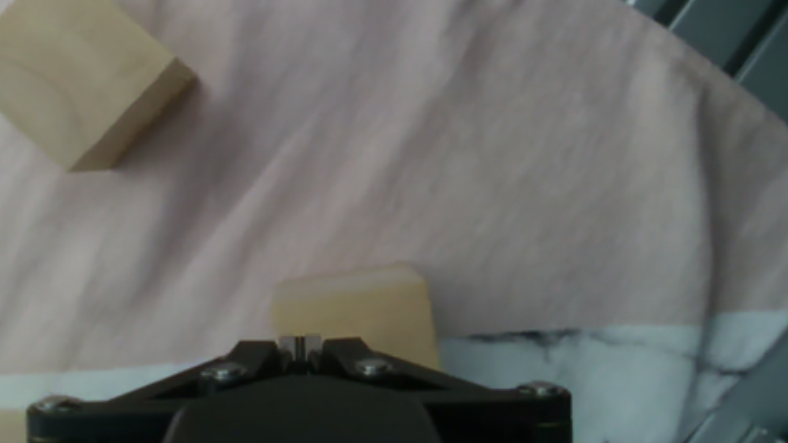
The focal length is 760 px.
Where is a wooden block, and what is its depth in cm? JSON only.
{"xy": [65, 67], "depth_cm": 28.0}
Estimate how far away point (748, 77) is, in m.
0.345
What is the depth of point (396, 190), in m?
0.340
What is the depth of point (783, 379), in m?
0.339
